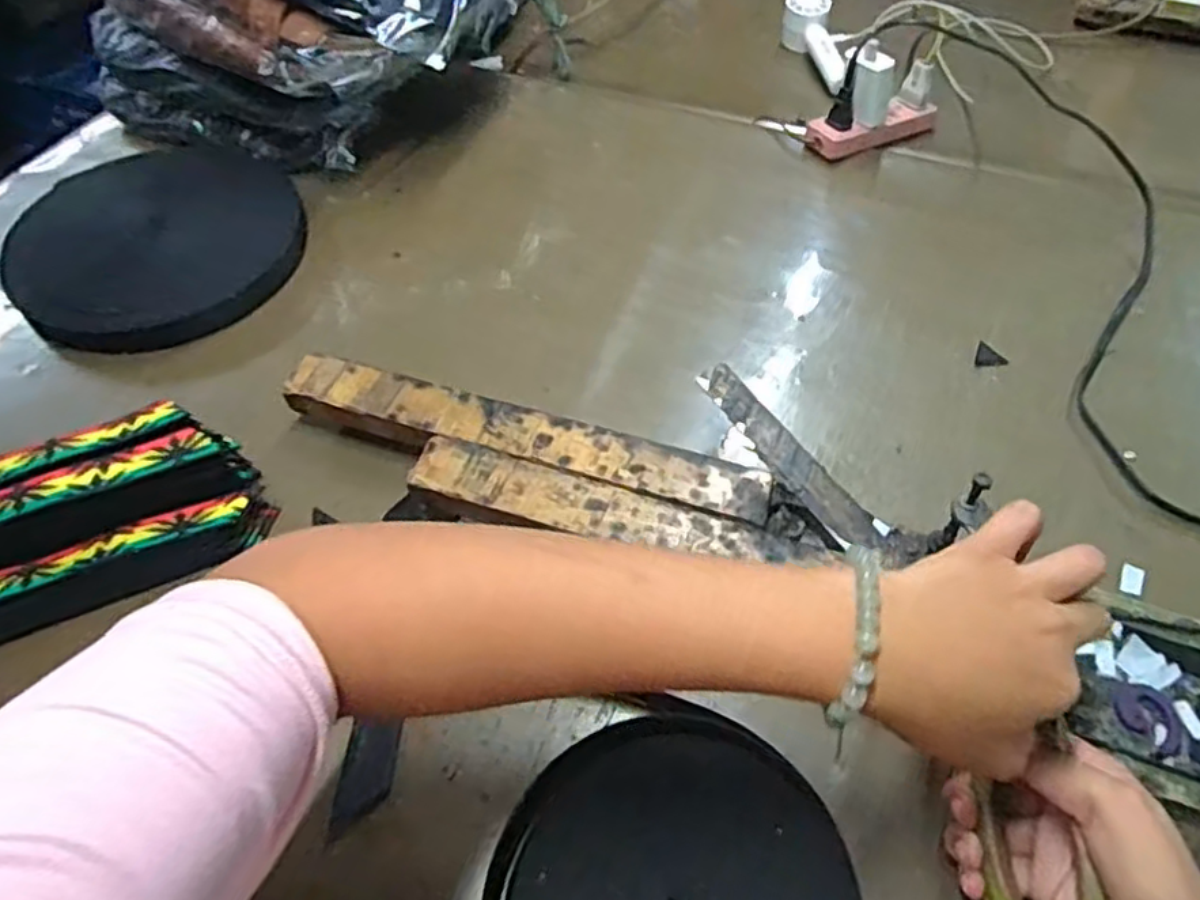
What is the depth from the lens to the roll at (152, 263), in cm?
65.6
